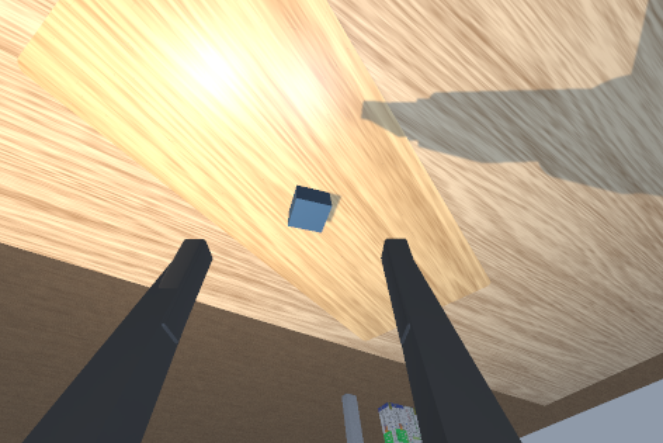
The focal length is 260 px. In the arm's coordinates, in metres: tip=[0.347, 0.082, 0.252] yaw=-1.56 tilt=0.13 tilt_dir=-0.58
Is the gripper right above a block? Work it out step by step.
Block: pixel (309, 208)
Going straight down, the gripper lands at: (298, 114)
Gap right in the image ≈ 0.008 m
Gap up in the image ≈ -0.100 m
Image right, in the arm's axes = (cos(yaw), sin(yaw)) = (cos(-1.56), sin(-1.56)) = (0.011, -1.000)
Image up, in the arm's axes = (-sin(yaw), cos(yaw)) = (1.000, 0.011)
Move = gap right * image right + gap up * image up = 0.008 * (0.011, -1.000) + (-0.100) * (1.000, 0.011) = (-0.100, -0.009) m
Target = tip + move = (0.347, 0.082) + (-0.100, -0.009) = (0.247, 0.073) m
Length of the move = sqrt((-0.100)^2 + (-0.009)^2) = 0.100 m
Lined up (within 0.02 m)? 0.100 >= 0.02, so no
